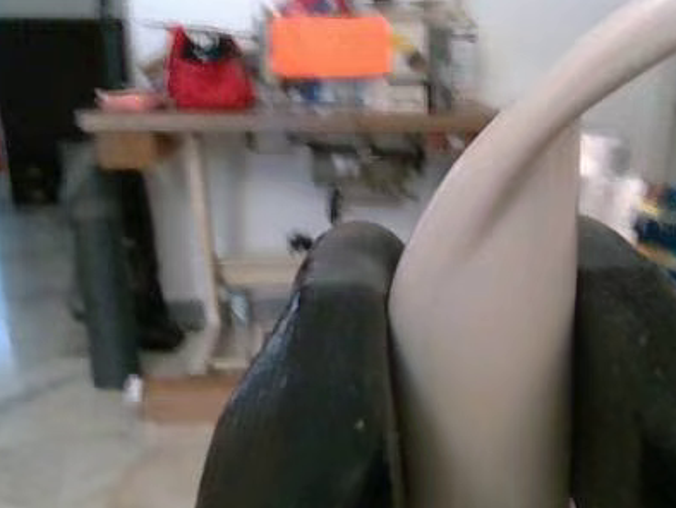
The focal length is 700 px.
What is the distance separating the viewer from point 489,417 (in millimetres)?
71

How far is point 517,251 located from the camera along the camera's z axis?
2.54 inches

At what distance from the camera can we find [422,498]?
0.077 metres

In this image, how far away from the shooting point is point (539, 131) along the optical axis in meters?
0.058

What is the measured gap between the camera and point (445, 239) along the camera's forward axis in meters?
0.066

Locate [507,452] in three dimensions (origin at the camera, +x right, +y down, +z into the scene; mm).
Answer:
(18, 21, 72)

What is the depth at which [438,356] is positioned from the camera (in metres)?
0.070

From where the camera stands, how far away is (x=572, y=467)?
72 millimetres

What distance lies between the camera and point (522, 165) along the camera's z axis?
0.198 feet

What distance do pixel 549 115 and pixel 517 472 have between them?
0.127 ft

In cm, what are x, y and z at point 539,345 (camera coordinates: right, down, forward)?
(2.0, 0.9, 6.8)

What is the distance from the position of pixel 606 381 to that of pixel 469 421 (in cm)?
1.5

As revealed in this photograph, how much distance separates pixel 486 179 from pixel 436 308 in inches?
0.56

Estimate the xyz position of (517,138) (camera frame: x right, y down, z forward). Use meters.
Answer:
(0.016, -0.010, 0.059)

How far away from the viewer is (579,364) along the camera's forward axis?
0.069m

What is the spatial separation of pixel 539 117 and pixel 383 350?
0.027 meters
